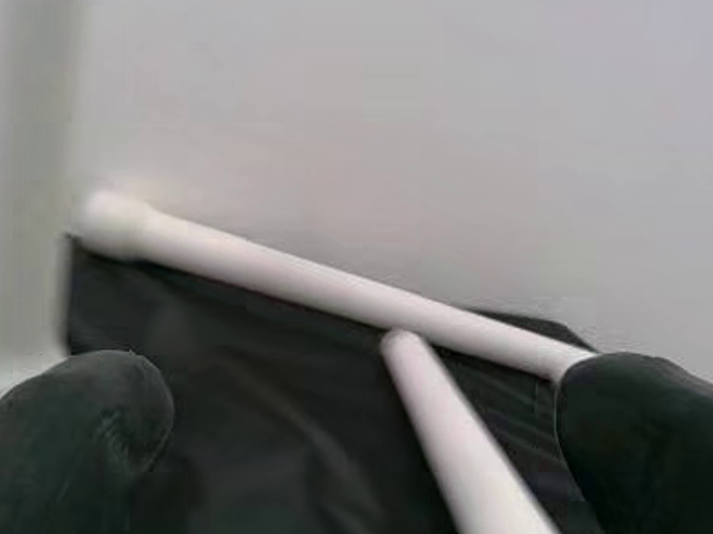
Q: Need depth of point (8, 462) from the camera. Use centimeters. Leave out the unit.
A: 6.3
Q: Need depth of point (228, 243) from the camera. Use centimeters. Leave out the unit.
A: 51.8
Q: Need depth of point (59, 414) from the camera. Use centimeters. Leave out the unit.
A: 7.2
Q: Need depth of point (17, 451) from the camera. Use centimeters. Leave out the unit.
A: 6.5
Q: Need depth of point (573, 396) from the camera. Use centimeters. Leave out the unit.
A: 9.4
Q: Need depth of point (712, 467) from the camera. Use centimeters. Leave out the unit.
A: 7.4
